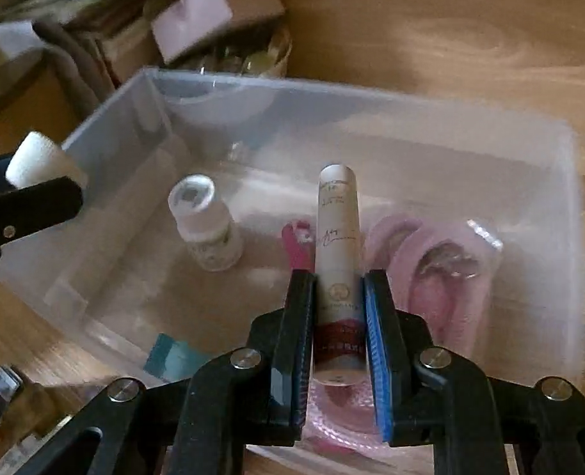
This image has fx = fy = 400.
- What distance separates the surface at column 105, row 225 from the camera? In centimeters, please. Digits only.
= 23.7
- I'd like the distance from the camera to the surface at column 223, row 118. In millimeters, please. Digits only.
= 238
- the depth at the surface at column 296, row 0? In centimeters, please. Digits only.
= 26.2
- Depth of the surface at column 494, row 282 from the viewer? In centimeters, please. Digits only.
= 18.6
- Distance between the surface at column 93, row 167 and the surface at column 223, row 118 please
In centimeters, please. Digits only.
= 8.8
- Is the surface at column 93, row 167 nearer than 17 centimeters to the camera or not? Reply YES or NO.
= NO
